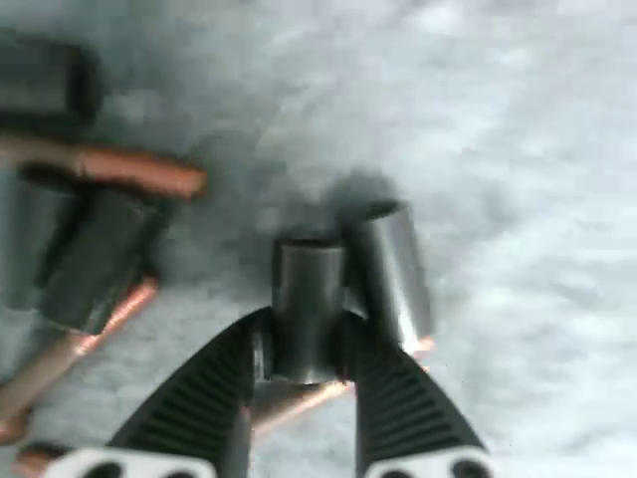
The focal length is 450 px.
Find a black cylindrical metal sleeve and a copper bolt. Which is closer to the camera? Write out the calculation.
Black cylindrical metal sleeve: pixel (309, 284), depth: about 11.0 cm
Copper bolt: pixel (38, 375), depth: about 13.3 cm
Comparison: 11.0 < 13.3
Closer to the camera: black cylindrical metal sleeve
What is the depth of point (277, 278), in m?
0.11
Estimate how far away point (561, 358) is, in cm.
12.9
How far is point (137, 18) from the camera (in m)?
0.11
